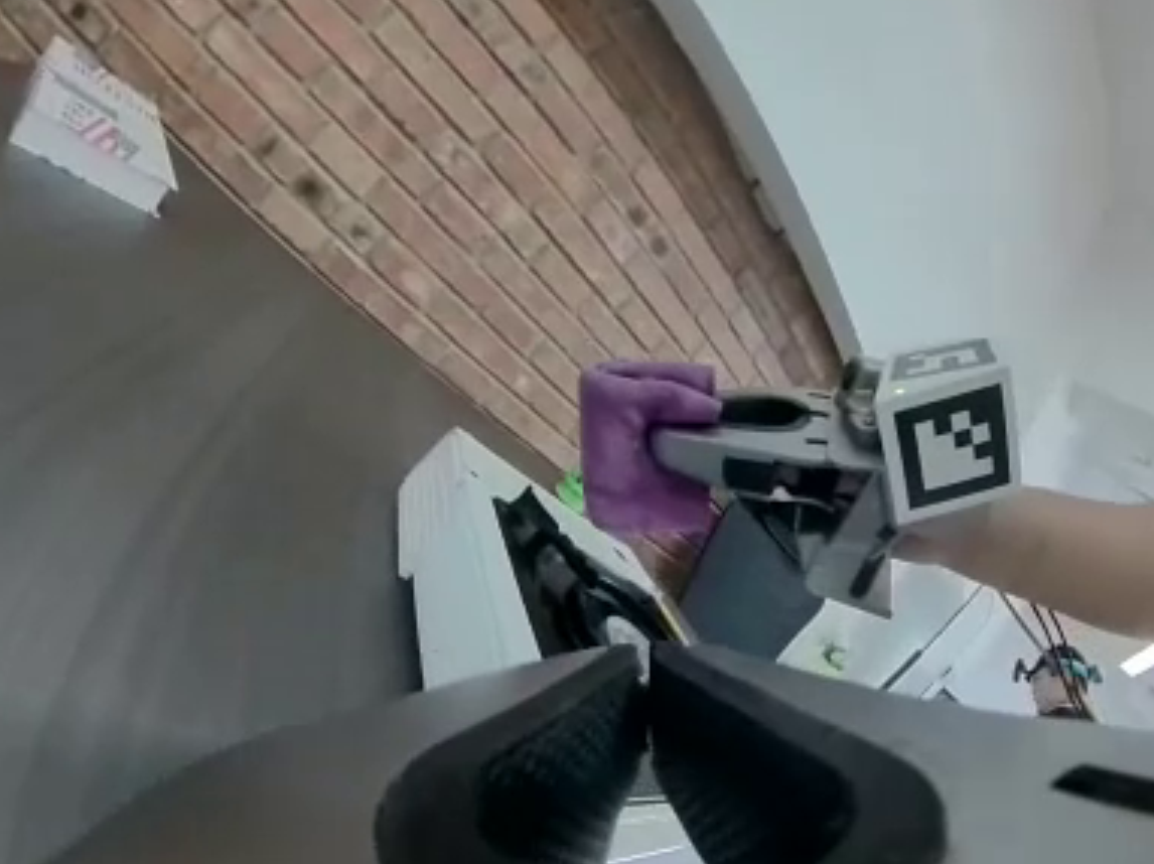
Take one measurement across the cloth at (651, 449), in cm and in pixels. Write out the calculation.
Actual span ≈ 10.7 cm
Opposite edges: (651, 364), (651, 542)
Apparent span = 542 - 364 = 178 px
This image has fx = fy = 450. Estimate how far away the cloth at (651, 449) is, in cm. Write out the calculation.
Distance from the camera = focal length × actual span / apparent span = 450 × 10.7 / 178 = 27.1 cm
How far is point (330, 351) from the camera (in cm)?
45.8
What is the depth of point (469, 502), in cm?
28.5
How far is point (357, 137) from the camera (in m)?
0.533
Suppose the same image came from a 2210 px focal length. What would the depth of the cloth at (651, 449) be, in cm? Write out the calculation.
Distance from the camera = focal length × actual span / apparent span = 2210 × 10.7 / 178 = 132.8 cm
